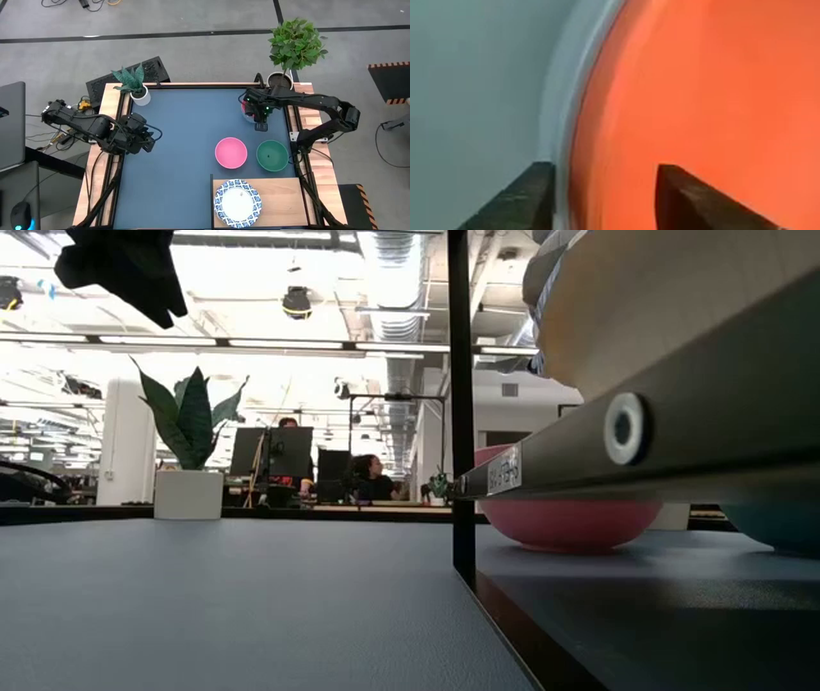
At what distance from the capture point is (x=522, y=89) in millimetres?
203

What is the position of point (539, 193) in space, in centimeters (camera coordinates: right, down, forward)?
(-1.3, 1.4, 8.6)

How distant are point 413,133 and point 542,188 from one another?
0.128 meters

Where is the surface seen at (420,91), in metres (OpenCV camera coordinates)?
(-0.078, -0.010, 0.192)

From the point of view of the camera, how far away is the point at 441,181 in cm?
20.4

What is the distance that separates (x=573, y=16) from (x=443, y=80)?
2.29 inches

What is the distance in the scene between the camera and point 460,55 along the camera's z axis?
0.192m

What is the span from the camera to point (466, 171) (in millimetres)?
206

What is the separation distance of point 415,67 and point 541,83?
5.1 centimetres

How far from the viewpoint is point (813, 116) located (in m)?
0.196

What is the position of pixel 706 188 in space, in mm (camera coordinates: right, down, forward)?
(16, 13, 91)

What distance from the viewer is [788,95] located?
194 millimetres

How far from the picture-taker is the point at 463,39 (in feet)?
0.627

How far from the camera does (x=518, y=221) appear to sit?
75 mm

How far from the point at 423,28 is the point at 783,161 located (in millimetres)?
146

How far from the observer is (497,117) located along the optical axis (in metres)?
0.203
